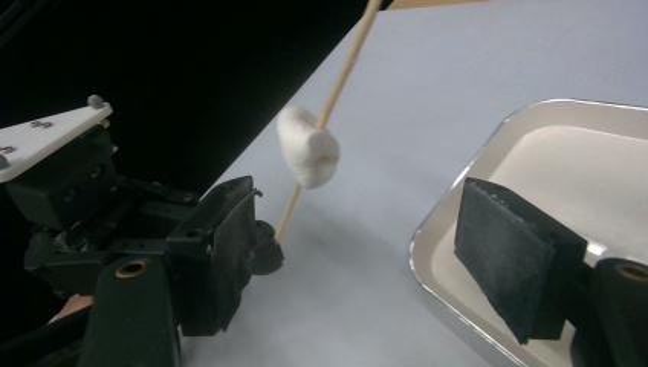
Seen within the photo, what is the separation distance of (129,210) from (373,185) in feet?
0.608

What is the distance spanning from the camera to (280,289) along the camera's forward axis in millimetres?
285

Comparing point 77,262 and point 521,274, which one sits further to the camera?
point 77,262

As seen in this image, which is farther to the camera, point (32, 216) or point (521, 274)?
point (32, 216)

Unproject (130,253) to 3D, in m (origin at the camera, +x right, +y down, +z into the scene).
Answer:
(-0.097, 0.035, 0.166)

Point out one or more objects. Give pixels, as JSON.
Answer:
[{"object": "white marshmallow", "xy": [306, 149]}]

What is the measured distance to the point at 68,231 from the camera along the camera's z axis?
0.543 ft

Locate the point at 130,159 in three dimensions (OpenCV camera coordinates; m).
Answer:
(-0.520, -0.063, 0.891)

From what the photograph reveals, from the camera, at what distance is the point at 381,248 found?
0.249 meters

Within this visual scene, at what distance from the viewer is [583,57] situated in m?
0.240

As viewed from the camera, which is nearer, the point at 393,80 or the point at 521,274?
the point at 521,274

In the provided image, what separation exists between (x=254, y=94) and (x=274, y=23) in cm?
20.3

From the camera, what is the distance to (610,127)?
194 millimetres

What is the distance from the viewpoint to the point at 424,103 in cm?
31.3

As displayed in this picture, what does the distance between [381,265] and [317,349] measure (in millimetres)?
74

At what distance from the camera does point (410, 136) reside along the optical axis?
0.298 meters

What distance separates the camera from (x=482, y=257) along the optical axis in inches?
3.50

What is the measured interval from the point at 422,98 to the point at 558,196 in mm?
158
